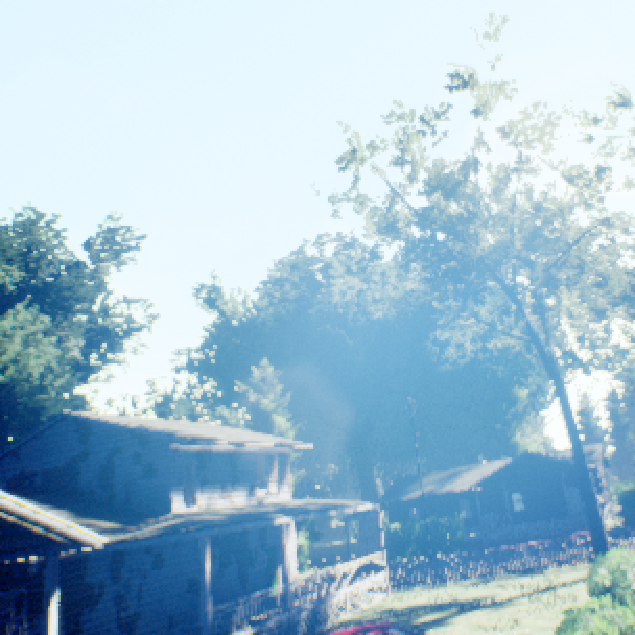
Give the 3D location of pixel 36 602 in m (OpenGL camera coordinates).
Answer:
(-8.26, -8.60, -23.61)

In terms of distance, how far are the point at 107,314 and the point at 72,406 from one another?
8.55 meters

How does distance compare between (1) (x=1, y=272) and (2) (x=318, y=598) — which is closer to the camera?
(2) (x=318, y=598)

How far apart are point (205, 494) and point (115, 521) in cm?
479

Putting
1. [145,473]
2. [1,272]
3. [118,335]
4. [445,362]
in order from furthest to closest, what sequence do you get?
1. [445,362]
2. [118,335]
3. [1,272]
4. [145,473]

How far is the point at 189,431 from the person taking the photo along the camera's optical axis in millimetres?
33064

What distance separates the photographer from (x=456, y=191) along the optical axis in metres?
28.0

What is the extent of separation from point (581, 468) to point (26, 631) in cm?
2215

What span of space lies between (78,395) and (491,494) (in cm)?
3739

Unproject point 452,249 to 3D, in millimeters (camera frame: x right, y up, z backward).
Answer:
(6941, 3466, -32602)

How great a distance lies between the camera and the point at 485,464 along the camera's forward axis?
66804 millimetres

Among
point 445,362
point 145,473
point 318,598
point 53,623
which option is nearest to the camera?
point 53,623

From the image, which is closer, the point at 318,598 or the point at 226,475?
the point at 318,598

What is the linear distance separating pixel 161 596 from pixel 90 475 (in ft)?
21.6

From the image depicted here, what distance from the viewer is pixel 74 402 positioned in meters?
46.4

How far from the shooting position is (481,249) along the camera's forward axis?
108 feet

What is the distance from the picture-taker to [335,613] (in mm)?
32461

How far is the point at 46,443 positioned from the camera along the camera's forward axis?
110 ft

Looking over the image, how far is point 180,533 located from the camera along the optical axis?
23.5 meters

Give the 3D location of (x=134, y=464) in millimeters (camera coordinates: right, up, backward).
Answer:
(-7332, -6053, -31203)

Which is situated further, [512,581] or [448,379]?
[448,379]

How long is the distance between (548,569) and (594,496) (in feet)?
18.1

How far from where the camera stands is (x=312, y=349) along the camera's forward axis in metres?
80.9
